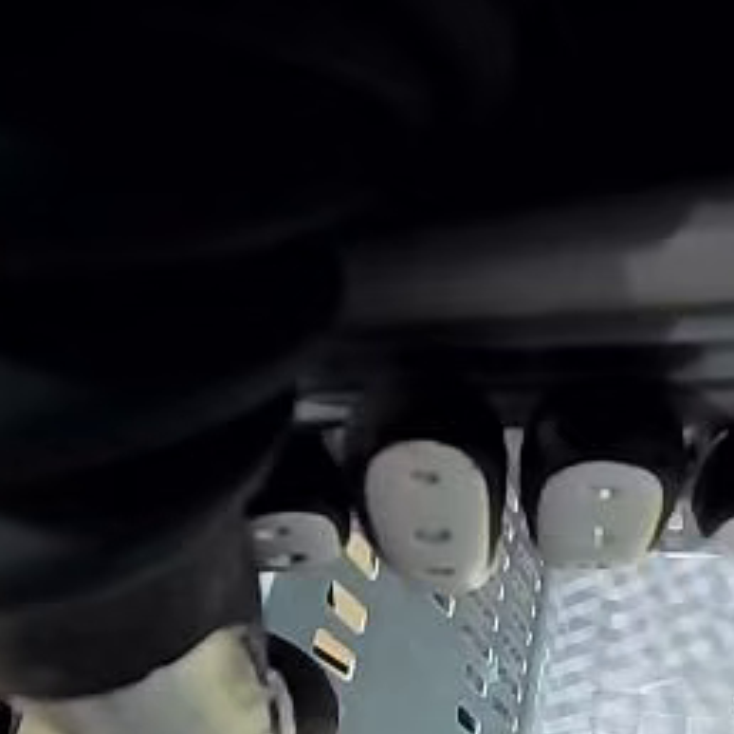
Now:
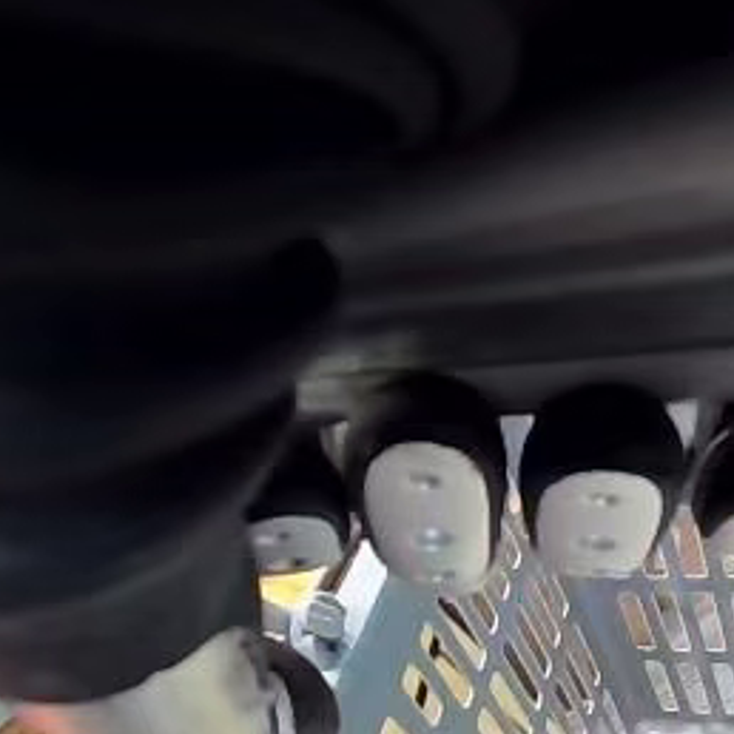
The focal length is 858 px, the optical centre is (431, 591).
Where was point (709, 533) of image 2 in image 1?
on the gripper
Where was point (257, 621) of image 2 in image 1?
on the gripper
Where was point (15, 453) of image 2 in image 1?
on the gripper
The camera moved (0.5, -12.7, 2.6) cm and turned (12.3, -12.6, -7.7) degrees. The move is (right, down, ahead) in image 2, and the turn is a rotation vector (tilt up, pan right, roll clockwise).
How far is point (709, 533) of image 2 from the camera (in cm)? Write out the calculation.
Same point in image 1: it moves with the camera, so can't triangulate
Depth ~ 9.5 cm
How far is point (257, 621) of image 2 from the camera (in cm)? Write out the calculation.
Same point in image 1: it moves with the camera, so can't triangulate
Depth ~ 8.7 cm
